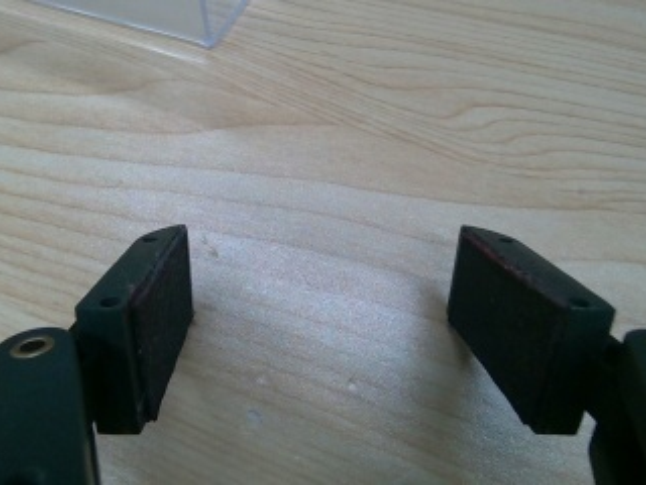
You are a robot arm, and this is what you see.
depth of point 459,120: 139 millimetres
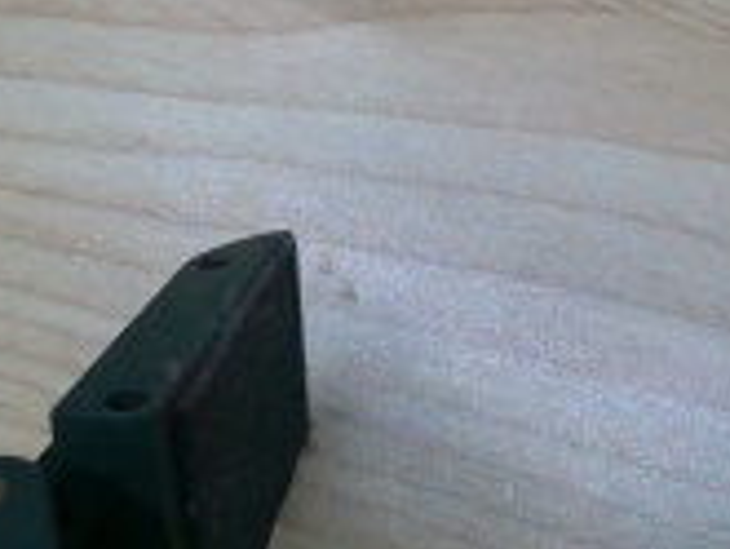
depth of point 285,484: 98 millimetres
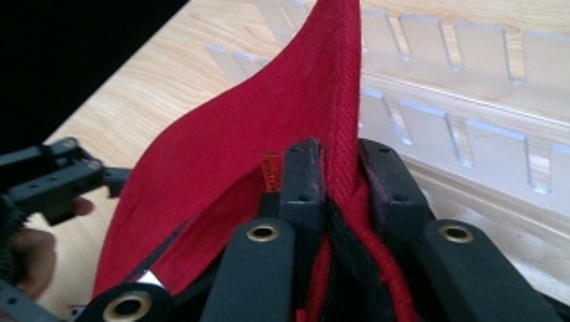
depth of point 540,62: 205 millimetres
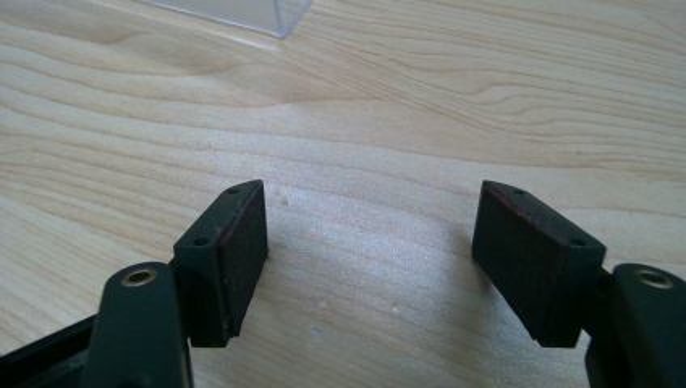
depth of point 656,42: 150 millimetres
